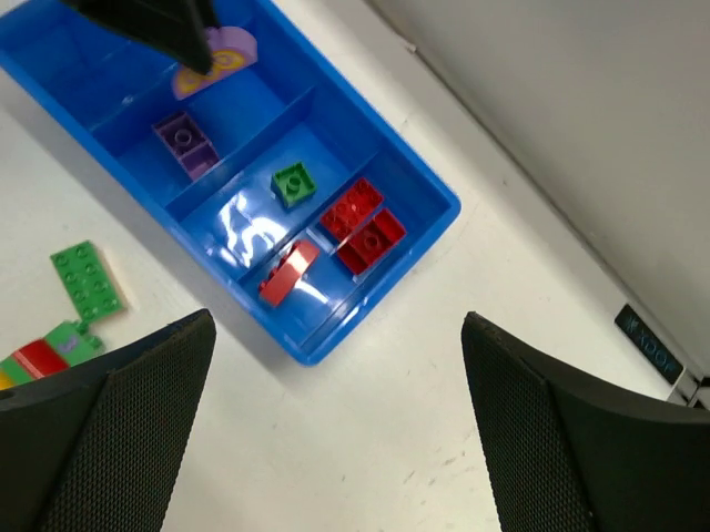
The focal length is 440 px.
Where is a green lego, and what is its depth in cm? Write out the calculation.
Position in the image: (92, 293)
Edge pixels: (69, 248), (105, 316)
Size in pixels = √((105 − 69)² + (316 − 248)²) = 77 px
Real size ≈ 6.3 cm
Depth = focal length × real size / size in pixels = 440 × 6.3 / 77 = 36.0 cm
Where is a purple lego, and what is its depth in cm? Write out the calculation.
Position in the image: (193, 150)
Edge pixels: (173, 153), (201, 132)
Size in pixels = √((201 − 173)² + (153 − 132)²) = 35 px
Real size ≈ 3.1 cm
Depth = focal length × real size / size in pixels = 440 × 3.1 / 35 = 39.0 cm
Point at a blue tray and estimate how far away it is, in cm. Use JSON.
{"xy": [331, 133], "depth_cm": 43.3}
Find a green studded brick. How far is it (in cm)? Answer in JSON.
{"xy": [70, 338], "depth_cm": 33.0}
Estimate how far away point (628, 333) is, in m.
0.51
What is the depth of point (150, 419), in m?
0.10
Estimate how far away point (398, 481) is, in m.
0.42
